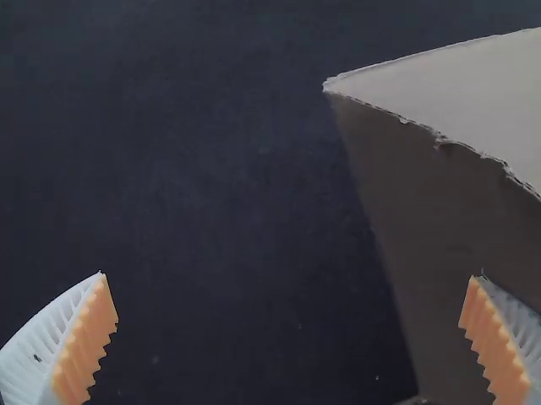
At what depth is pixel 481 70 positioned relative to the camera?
0.587ft

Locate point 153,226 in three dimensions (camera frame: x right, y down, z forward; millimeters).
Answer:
(-97, 11, 316)

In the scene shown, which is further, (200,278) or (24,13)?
(24,13)

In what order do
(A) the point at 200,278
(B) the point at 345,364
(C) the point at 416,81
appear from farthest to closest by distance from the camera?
(A) the point at 200,278 → (B) the point at 345,364 → (C) the point at 416,81

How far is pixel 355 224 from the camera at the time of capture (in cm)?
30.2

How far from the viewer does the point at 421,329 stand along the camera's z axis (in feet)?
0.87

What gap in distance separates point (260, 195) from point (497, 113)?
0.18 meters

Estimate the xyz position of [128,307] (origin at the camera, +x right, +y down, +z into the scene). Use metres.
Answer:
(-0.109, 0.065, 0.291)

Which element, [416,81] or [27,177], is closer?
[416,81]

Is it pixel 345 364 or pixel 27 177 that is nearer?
pixel 345 364

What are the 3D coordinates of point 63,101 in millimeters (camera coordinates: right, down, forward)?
(-218, -105, 386)

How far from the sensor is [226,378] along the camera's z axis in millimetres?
266

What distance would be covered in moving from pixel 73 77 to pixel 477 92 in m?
0.38

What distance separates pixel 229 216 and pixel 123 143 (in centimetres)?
11.7

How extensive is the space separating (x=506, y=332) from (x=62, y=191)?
13.43 inches

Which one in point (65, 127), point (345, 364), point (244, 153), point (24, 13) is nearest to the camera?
point (345, 364)

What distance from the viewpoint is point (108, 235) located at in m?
0.32

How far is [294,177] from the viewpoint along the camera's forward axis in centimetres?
32.2

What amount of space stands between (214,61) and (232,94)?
0.05 m

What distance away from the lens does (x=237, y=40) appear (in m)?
0.39

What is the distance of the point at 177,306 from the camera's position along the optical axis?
0.29m

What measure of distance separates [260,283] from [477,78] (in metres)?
0.18

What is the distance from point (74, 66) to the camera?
0.41m
